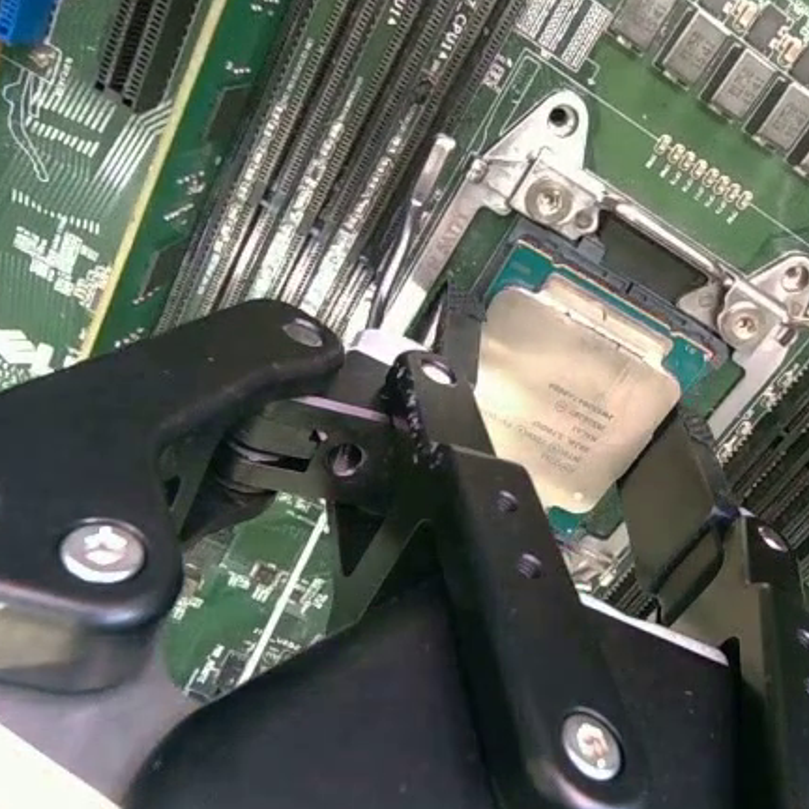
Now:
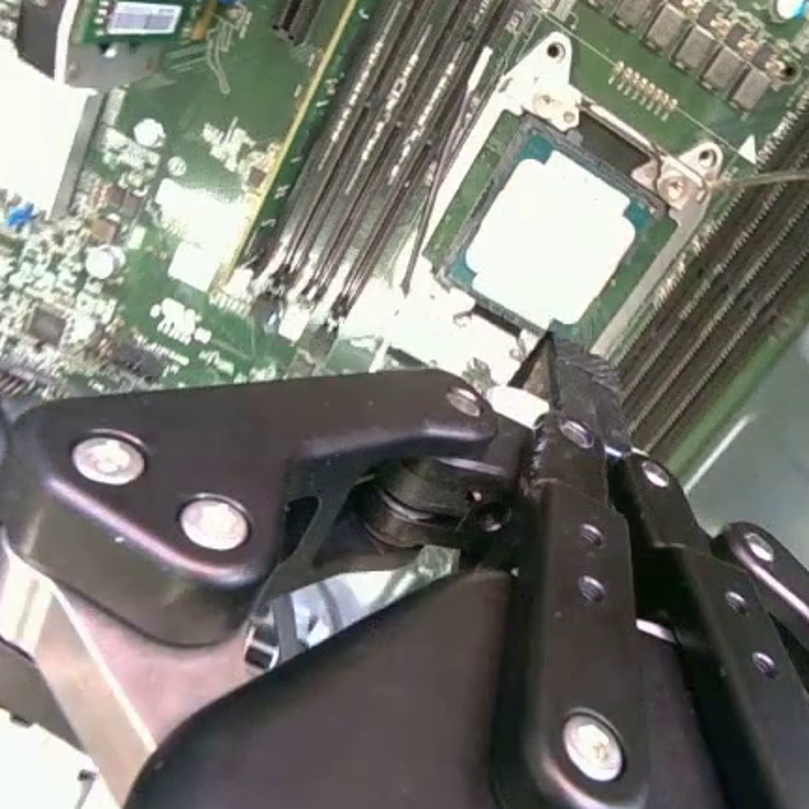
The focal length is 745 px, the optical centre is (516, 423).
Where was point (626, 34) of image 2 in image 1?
[676, 92]
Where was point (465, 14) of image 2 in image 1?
[416, 60]
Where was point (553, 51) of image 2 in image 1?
[559, 118]
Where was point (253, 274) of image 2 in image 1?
hidden
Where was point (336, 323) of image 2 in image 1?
hidden
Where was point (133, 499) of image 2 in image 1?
on the gripper
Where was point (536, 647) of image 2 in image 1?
on the gripper
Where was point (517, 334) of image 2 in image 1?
hidden
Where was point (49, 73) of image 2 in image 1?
out of view
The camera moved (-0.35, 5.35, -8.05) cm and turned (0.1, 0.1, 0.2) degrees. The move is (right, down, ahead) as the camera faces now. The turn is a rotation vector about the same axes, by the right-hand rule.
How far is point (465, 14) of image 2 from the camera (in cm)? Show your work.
Same point in image 1: (416, 60)
Lens distortion: small
Corrected for the turn = (416, 60) rotated by (-0.1, -0.1, -0.2) degrees = (413, 62)
Shift in x = 413 - 465 = -52 px
Pixels from centre = 413 - 516 = -103 px
Depth = (focal length × move right - pixels from centre × move ahead) / shift = (745 × (-0.35) - (-103) × (-8.05)) / (-52) = (-260.75 - 829.15) / (-52) = -1089.9 / (-52) = 21.0 cm
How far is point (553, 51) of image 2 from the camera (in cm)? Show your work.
Same point in image 1: (559, 118)
Lens distortion: small
Corrected for the turn = (559, 118) rotated by (-0.1, -0.1, -0.2) degrees = (557, 119)
Shift in y = 119 - 51 = 68 px
Pixels from centre = 119 - 423 = -304 px
Depth = (focal length × move down - pixels from centre × move ahead) / shift = (745 × 5.35 - (-304) × (-8.05)) / 68 = (3985.75 - 2447.2) / 68 = 1538.55 / 68 = 22.6 cm
